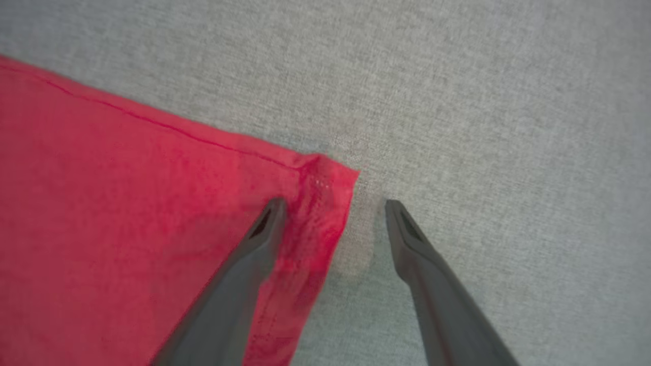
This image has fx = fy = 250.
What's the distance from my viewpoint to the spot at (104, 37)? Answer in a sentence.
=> From the viewpoint of this photo, the spot at (104, 37) is 9.3 centimetres away.
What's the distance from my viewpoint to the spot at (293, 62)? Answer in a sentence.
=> From the viewpoint of this photo, the spot at (293, 62) is 10.2 centimetres away.
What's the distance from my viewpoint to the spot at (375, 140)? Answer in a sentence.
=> From the viewpoint of this photo, the spot at (375, 140) is 10.7 centimetres away.
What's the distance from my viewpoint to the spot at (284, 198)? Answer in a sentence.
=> From the viewpoint of this photo, the spot at (284, 198) is 10.1 centimetres away.
